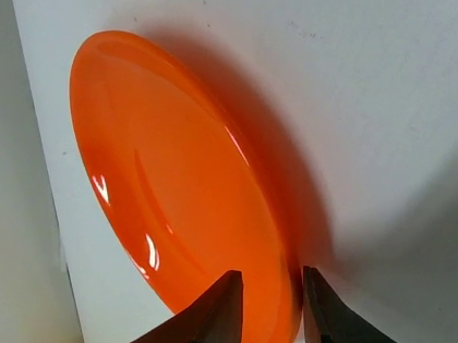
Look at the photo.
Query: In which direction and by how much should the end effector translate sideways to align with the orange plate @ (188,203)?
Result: Left: 4.0 cm
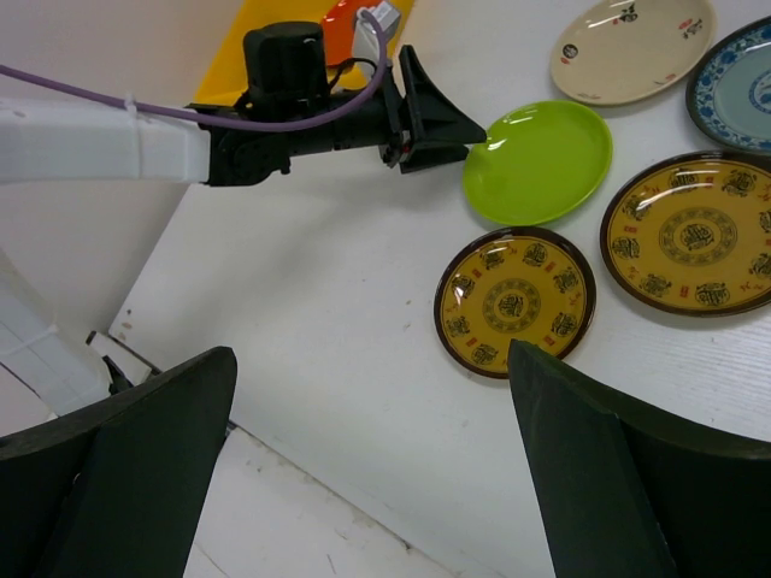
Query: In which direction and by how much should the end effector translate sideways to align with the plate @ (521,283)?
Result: Right: 13.3 cm
